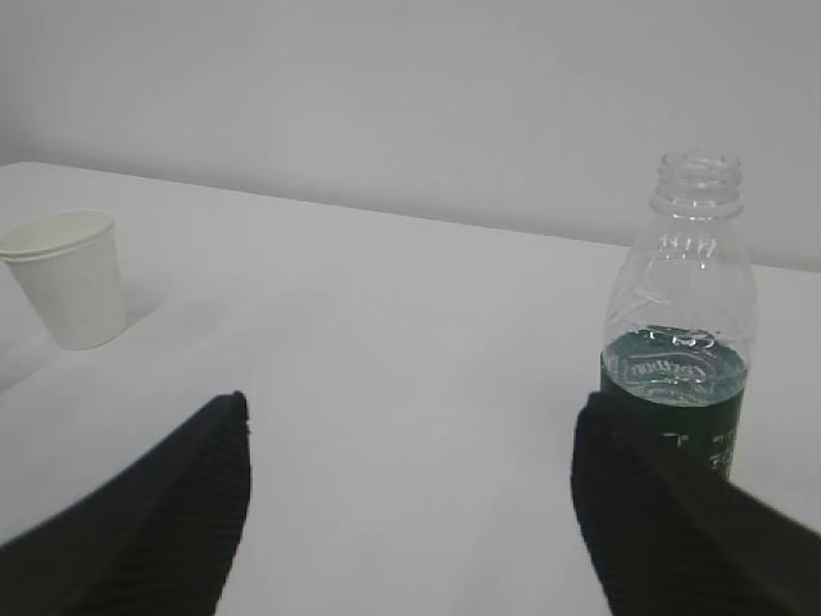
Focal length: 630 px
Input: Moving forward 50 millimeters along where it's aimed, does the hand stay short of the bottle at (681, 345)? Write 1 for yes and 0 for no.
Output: 1
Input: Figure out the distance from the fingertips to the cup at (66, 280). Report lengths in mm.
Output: approximately 380 millimeters
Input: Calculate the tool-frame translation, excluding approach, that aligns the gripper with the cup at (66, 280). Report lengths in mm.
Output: left by 222 millimeters, then down by 99 millimeters
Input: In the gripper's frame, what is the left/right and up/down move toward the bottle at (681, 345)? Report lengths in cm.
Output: right by 10.9 centimeters, then down by 5.1 centimeters
